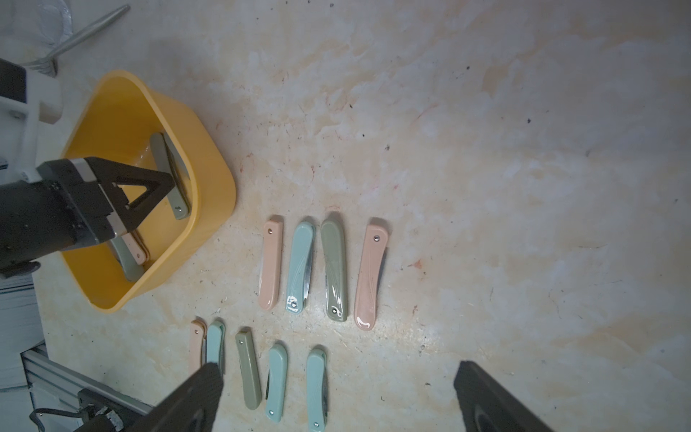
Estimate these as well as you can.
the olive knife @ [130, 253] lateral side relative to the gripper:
left
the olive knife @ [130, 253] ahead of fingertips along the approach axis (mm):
216
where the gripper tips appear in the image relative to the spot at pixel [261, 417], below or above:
above
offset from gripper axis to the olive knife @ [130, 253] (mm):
290 left, 88 down
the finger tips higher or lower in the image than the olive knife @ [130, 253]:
lower
